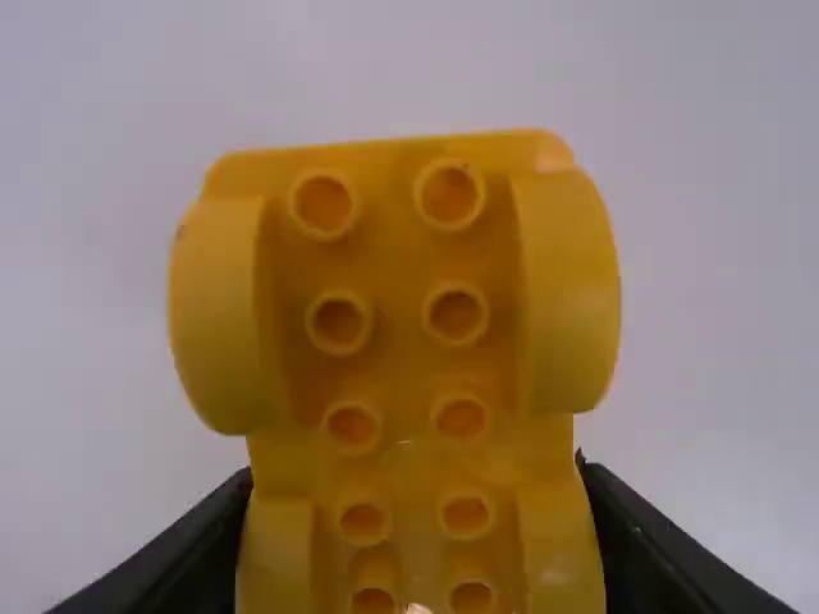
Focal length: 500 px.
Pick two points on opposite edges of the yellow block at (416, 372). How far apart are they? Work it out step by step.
Real size ≈ 5.6 cm
Opposite edges: (178, 372), (612, 372)
Size in the image = 612 − 178 = 434 px
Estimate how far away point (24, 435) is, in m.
0.171
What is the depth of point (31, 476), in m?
0.173
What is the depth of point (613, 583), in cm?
7.9
